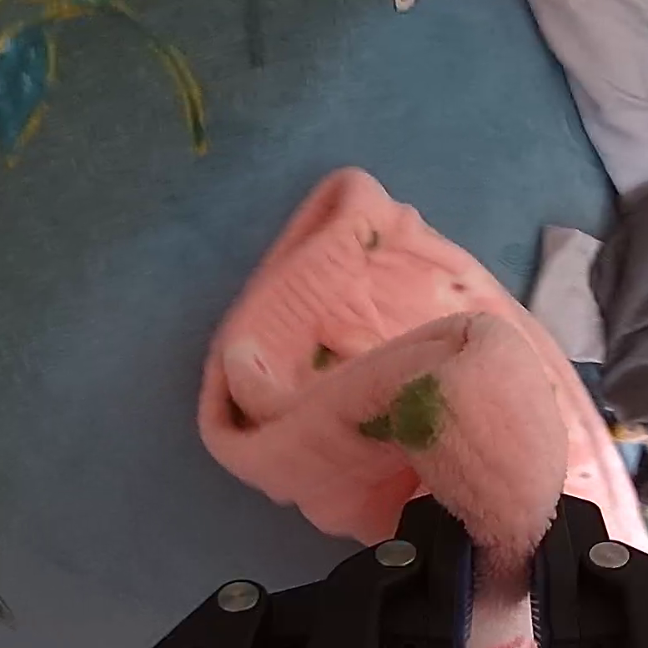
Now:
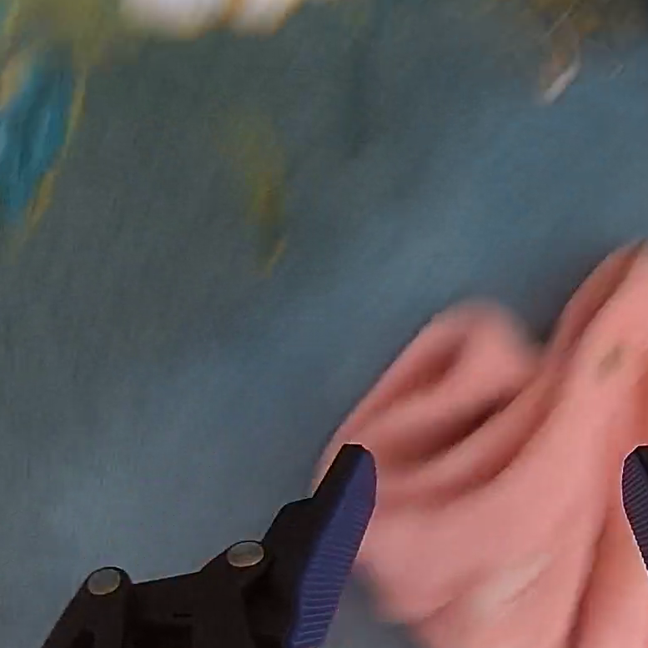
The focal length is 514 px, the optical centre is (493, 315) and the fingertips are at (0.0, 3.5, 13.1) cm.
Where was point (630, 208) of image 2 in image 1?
[479, 93]
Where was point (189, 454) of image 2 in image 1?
[153, 302]
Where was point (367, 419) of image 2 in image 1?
[282, 257]
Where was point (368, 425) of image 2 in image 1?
[283, 261]
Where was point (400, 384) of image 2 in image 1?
[303, 225]
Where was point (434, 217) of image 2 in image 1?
[317, 106]
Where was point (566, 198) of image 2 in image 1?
[420, 88]
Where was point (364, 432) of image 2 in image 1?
[280, 262]
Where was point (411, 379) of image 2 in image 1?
[311, 222]
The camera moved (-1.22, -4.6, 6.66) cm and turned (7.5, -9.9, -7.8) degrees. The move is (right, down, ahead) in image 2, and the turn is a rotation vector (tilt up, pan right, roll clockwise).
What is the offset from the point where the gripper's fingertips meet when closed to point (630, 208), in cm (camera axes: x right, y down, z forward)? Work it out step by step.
In image 1: (479, 93)
Lens distortion: too large to triangulate
Depth ≈ 30.0 cm
Right of the camera ≈ 8.3 cm
Down from the camera ≈ -6.5 cm
Offset = (right, down, depth) - fingertips = (8.3, -6.5, 30.0) - (0.0, 3.5, 13.1) = (8.3, -10.0, 16.9) cm
Would closing now pinch that exact spot? no
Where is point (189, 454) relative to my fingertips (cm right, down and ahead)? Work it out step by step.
In image 1: (153, 302)
Lens distortion: too large to triangulate
Depth ≈ 15.6 cm
Right of the camera ≈ -10.9 cm
Down from the camera ≈ 5.0 cm
Offset = (right, down, depth) - fingertips = (-10.9, 5.0, 15.6) - (0.0, 3.5, 13.1) = (-10.9, 1.5, 2.5) cm
Would closing now pinch that exact spot? no
